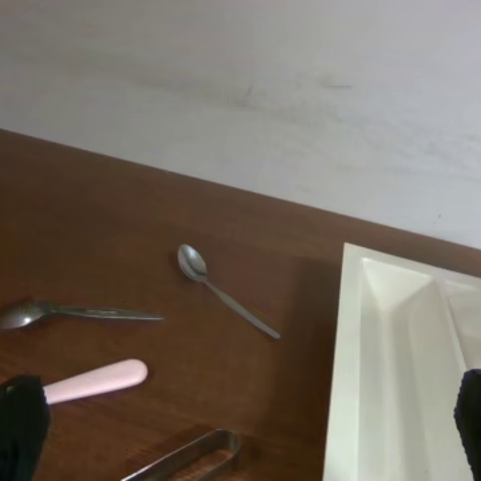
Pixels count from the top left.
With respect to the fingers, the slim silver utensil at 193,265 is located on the left.
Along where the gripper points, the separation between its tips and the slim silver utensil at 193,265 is 31 cm.
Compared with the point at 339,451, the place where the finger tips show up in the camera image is higher.
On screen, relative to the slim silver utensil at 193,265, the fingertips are lower.
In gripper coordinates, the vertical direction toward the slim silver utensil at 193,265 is down.
